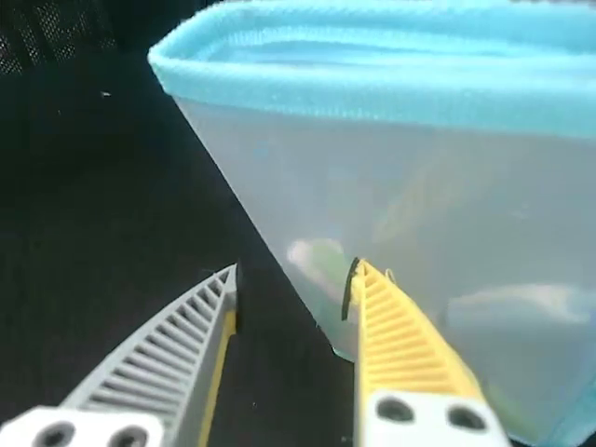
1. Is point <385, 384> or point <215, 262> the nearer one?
point <385, 384>
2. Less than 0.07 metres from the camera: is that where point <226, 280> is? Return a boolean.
false
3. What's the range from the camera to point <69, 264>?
~0.330 metres
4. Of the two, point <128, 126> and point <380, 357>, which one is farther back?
point <128, 126>
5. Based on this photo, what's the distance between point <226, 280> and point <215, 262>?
~0.208 metres
